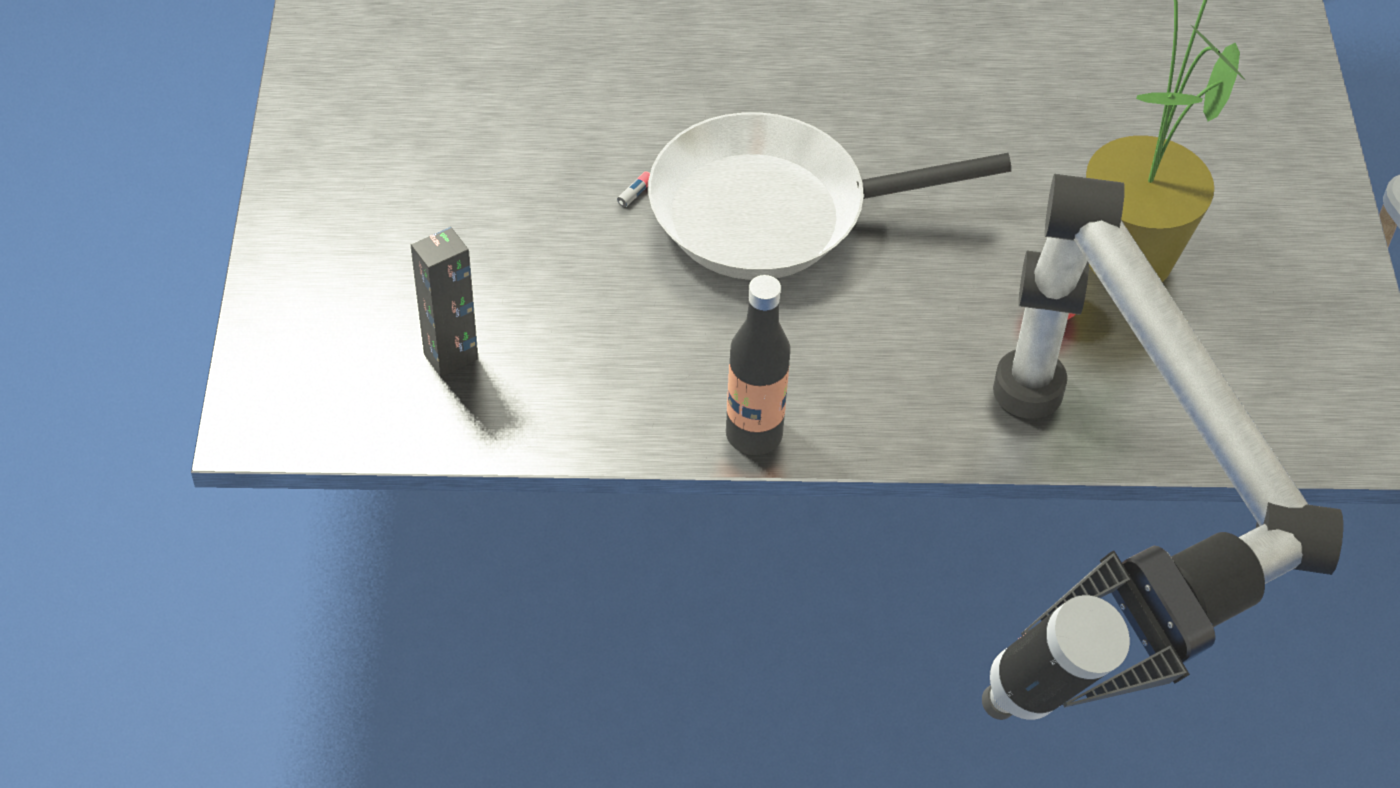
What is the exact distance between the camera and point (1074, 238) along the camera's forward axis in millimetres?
1922

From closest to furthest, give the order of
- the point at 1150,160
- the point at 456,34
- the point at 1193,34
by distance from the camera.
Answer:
the point at 1193,34
the point at 1150,160
the point at 456,34

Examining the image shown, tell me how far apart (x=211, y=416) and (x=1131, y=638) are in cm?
137.5

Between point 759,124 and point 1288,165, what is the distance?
61.8 cm

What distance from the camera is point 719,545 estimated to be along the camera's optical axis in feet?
10.13

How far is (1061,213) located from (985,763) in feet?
3.86

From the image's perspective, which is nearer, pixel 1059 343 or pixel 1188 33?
pixel 1059 343

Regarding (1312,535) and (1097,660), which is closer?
(1097,660)

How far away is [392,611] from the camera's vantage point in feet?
9.87

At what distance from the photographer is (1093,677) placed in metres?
1.63

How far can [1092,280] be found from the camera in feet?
7.89

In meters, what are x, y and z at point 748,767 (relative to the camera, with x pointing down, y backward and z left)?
(0.494, -2.872, -0.064)

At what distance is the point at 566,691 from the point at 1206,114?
1.20m

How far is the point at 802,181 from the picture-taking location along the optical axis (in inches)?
97.74

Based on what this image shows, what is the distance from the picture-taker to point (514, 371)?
90.80 inches

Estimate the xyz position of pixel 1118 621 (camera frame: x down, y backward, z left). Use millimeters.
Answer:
(172, -1644, -317)

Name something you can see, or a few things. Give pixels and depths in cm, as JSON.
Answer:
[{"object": "bottle", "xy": [1057, 659], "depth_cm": 163.0}, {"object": "pan", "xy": [772, 192], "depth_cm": 247.1}]

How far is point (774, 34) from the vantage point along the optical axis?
8.658ft
